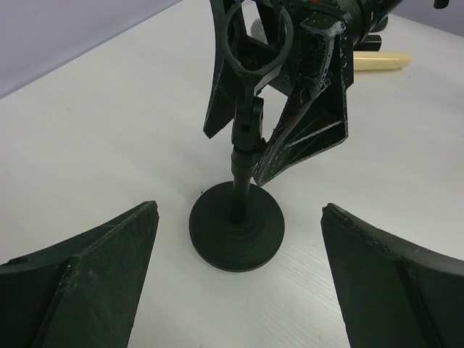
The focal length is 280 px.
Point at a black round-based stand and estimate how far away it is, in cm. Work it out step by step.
Location: (233, 246)
Edge pixels: (189, 226), (283, 226)
Apparent size = 283 - 189 = 94 px
Physical size ≈ 11.2 cm
Distance from the camera = focal length · physical size / apparent size = 280 · 11.2 / 94 = 33.4 cm
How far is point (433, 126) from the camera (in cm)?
46.2
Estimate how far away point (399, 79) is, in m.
0.529
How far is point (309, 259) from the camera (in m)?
0.328
